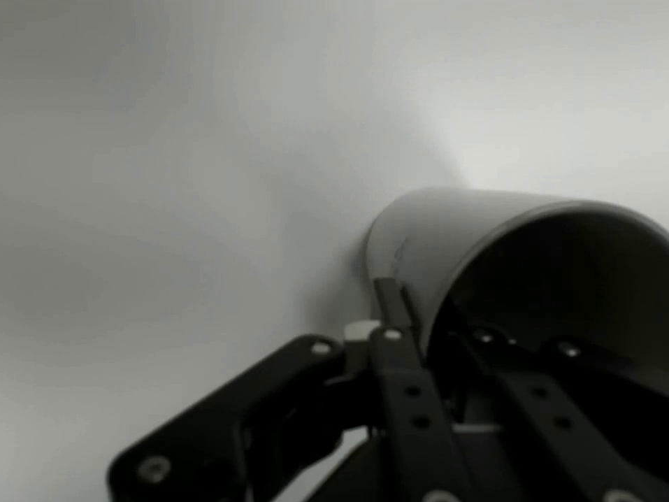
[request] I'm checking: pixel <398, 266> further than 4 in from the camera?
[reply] Yes.
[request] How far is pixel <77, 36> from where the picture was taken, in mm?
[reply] 217 mm.
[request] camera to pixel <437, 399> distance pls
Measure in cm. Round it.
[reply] 10 cm.
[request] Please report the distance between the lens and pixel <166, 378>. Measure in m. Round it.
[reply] 0.26 m.
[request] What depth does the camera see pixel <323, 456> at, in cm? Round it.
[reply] 12 cm.
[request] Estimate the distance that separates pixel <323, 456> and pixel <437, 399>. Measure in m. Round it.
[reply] 0.04 m.
